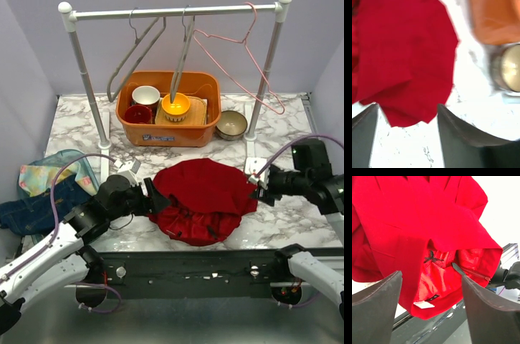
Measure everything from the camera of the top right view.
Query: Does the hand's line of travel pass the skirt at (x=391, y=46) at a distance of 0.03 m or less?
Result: no
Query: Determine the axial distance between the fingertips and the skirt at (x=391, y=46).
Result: approximately 0.175 m
